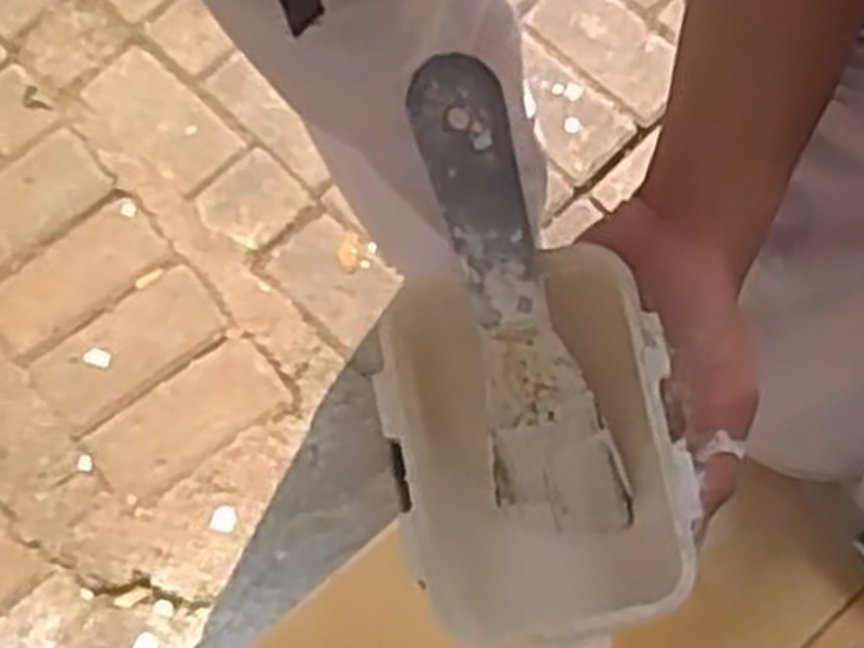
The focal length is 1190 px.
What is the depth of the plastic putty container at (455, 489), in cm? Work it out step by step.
Edges: (550, 249), (550, 647)
Actual size across the line of sight ~ 15.2 cm
Size in the image = 647 - 249 = 398 px
Depth = focal length * actual size / size in the image = 1190 * 15.2 / 398 = 45.4 cm
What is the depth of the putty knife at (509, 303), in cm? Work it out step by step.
Edges: (426, 60), (580, 531)
Actual size across the line of sight ~ 17.9 cm
Size in the image = sqrt((580 - 426)**2 + (531 - 60)**2) = 496 px
Depth = focal length * actual size / size in the image = 1190 * 17.9 / 496 = 42.9 cm
